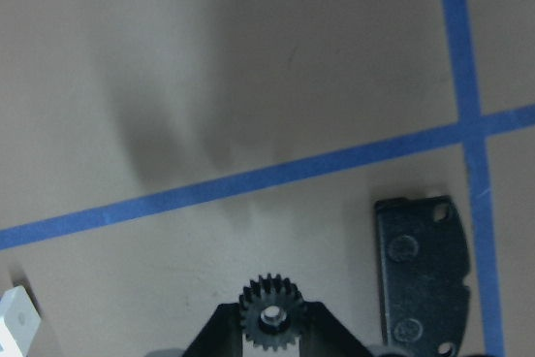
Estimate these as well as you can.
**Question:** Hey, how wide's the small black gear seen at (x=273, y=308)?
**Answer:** about 2.1 cm

